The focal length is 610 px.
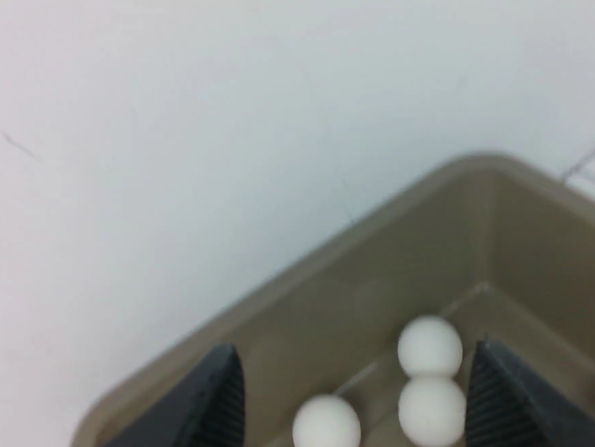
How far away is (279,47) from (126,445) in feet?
0.732

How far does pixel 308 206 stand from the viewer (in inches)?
13.19

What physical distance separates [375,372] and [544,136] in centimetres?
20.0

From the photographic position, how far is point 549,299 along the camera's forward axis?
38.3 cm

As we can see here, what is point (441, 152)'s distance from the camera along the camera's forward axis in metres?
0.370

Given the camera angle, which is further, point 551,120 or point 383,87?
point 551,120

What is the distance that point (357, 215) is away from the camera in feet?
1.184

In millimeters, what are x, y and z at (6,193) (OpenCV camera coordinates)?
(-113, -12, 248)

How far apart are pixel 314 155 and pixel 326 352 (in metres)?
0.121

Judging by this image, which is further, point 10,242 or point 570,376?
point 570,376

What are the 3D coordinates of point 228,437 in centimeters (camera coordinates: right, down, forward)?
(-1.2, 3.6, 10.5)

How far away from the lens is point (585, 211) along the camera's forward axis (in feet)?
1.087

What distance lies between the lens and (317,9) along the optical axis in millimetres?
276

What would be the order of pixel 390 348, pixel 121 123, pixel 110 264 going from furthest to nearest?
pixel 390 348
pixel 110 264
pixel 121 123

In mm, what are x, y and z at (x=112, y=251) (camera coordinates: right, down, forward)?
(-84, 13, 286)

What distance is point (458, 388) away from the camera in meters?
0.337

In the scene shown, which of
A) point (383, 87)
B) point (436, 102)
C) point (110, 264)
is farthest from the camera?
point (436, 102)

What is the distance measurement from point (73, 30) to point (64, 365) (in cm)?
16.0

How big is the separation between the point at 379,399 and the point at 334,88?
194 mm

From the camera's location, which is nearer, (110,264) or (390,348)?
(110,264)

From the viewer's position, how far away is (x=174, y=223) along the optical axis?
29.6 cm

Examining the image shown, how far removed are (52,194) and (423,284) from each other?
22.6cm

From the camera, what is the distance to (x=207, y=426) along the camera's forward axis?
0.093 metres
